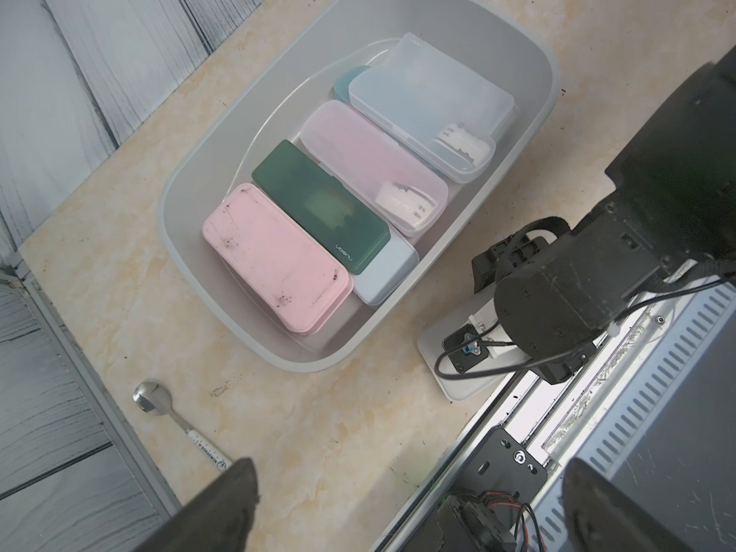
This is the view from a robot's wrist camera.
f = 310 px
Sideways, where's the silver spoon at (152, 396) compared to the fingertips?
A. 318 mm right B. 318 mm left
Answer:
B
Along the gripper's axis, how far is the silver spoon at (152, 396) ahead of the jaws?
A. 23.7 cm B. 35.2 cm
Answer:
A
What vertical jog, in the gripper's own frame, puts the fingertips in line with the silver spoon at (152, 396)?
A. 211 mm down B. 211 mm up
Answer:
A
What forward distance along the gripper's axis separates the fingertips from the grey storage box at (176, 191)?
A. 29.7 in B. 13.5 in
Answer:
B
